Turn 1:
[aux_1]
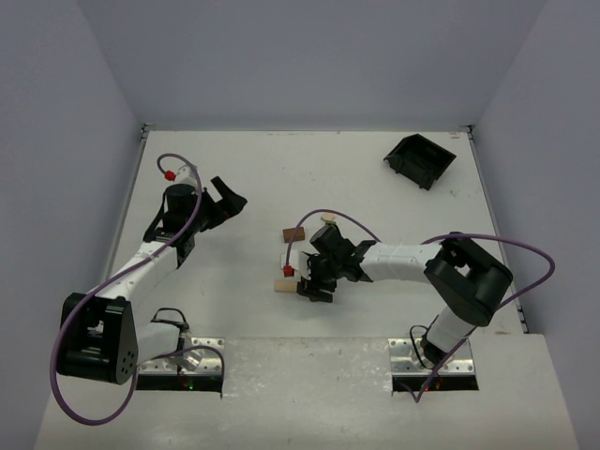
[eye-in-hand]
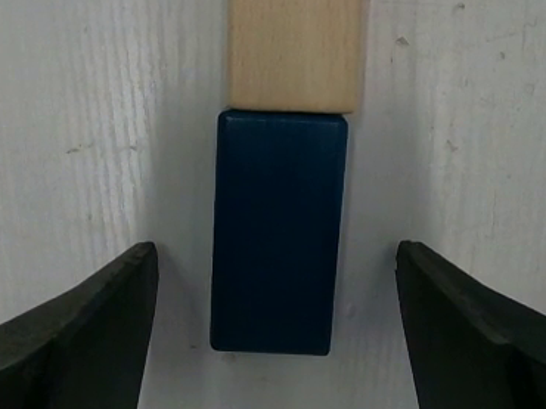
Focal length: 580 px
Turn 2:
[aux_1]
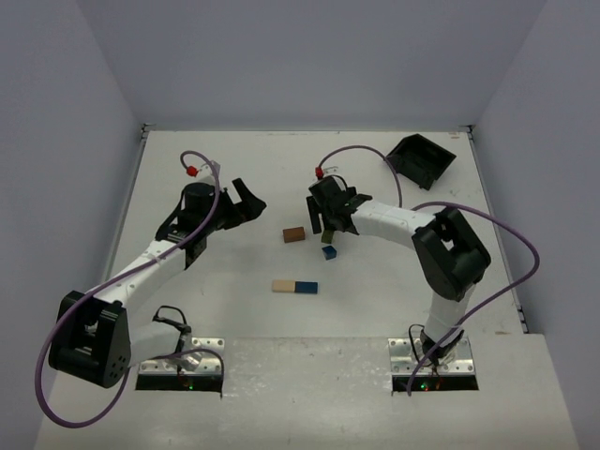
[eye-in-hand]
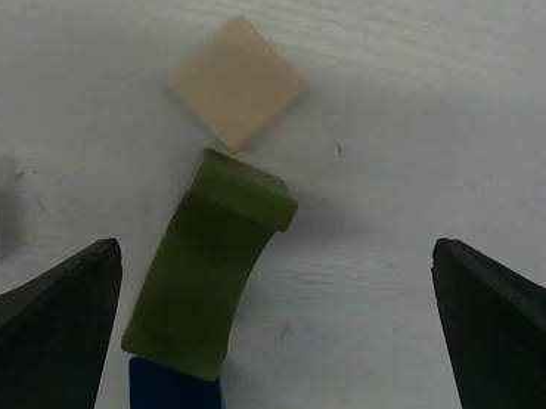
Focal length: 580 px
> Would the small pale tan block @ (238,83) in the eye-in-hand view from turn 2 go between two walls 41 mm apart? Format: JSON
{"result": true}
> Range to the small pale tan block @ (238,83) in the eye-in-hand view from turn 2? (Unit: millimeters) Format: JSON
{"result_mm": 170}
